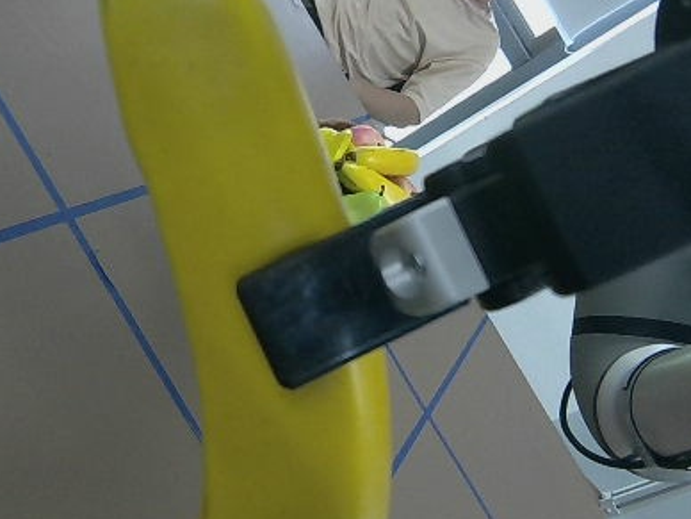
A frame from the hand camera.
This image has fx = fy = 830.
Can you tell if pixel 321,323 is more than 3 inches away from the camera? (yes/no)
Yes
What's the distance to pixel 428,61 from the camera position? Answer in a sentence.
Its depth is about 84.8 inches.
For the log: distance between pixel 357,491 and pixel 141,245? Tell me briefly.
Roughly 24.3 inches.
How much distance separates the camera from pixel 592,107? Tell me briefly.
Roughly 6.0 inches.
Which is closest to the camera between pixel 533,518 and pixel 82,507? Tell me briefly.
Pixel 82,507, I think.
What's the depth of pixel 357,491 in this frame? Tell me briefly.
About 7.2 inches from the camera.
